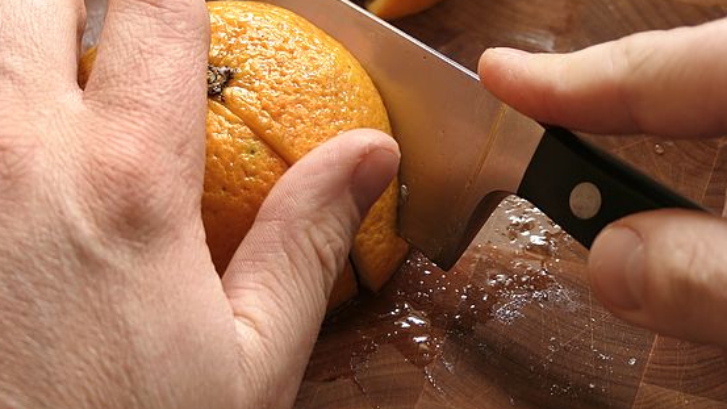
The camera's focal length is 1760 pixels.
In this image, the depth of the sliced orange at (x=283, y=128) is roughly 0.398 m.
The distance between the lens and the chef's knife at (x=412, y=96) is 0.425 m.
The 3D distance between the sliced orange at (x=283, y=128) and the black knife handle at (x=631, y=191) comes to 0.080 m.
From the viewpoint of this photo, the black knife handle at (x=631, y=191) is 0.388 m away.
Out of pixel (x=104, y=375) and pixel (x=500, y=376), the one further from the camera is pixel (x=500, y=376).
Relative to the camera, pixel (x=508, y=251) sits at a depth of 0.439 m.
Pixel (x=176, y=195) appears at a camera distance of 0.375 m.
